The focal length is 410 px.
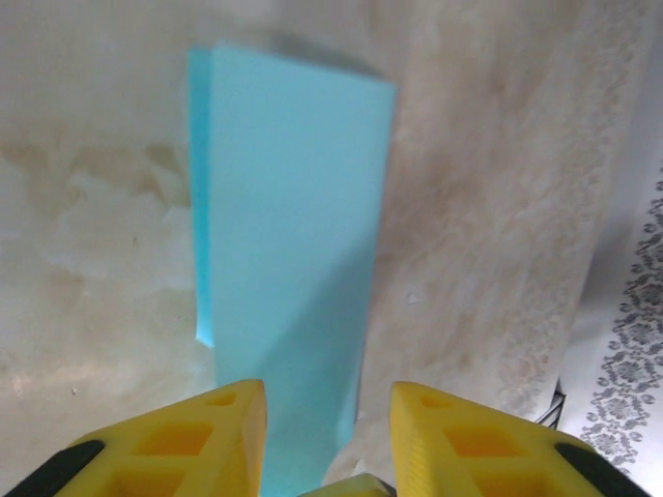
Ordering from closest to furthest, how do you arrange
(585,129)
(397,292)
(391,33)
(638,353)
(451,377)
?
1. (391,33)
2. (397,292)
3. (451,377)
4. (585,129)
5. (638,353)

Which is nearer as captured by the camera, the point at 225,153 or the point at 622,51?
the point at 225,153

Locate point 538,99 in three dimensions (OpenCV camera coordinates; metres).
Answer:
(0.167, -0.119, 0.315)

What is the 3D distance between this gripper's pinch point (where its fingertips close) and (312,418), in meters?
0.13

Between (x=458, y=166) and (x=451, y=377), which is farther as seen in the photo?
(x=451, y=377)

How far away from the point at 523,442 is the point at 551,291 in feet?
1.50

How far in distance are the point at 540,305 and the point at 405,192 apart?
12.05 inches

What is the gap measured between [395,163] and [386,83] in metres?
0.04

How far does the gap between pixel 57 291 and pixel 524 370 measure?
1.574 ft

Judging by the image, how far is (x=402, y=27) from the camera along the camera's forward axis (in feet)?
0.63

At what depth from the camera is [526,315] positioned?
421 millimetres

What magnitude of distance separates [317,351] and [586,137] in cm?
39.0

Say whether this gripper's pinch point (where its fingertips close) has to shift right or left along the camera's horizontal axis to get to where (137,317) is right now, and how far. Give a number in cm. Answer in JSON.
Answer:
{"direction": "left", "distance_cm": 6.4}

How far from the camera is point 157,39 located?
121 millimetres

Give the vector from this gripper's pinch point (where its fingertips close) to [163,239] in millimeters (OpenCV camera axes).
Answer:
(-55, -38, 44)

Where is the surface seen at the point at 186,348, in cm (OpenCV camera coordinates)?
(-5.2, 3.6, 15.4)

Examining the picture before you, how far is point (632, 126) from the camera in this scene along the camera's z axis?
57.2 cm

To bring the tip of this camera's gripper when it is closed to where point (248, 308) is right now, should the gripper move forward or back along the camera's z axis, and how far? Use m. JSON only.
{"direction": "forward", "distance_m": 0.072}

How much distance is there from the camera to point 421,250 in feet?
0.82

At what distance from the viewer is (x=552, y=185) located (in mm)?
384

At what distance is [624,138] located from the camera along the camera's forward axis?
525mm

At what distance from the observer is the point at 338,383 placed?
220mm

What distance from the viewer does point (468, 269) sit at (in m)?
0.30

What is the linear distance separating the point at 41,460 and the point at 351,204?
0.15 metres

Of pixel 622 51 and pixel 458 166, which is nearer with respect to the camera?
pixel 458 166

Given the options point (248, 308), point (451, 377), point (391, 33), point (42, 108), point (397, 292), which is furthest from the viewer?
point (451, 377)

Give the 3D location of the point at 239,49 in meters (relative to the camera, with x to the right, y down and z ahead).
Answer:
(-0.029, -0.070, 0.139)
